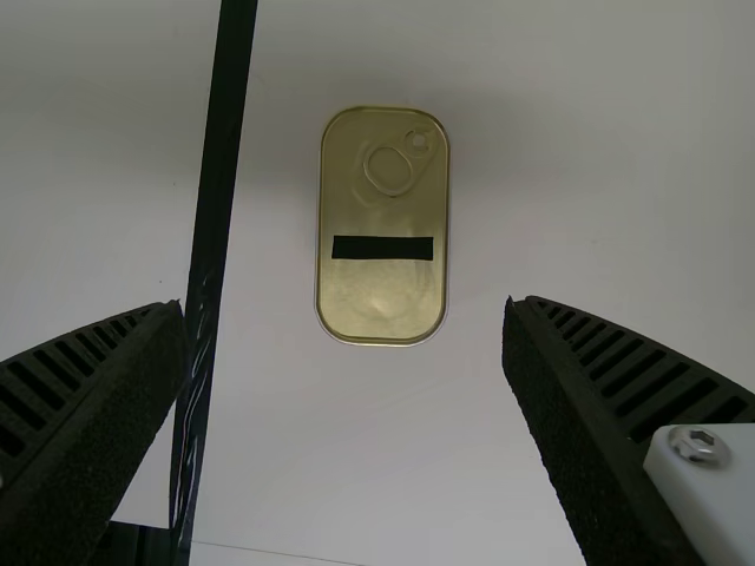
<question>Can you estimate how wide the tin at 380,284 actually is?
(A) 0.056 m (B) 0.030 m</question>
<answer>A</answer>
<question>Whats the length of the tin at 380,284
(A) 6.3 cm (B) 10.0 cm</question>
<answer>B</answer>
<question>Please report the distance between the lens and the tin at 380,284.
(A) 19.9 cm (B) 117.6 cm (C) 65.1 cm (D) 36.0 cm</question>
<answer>A</answer>
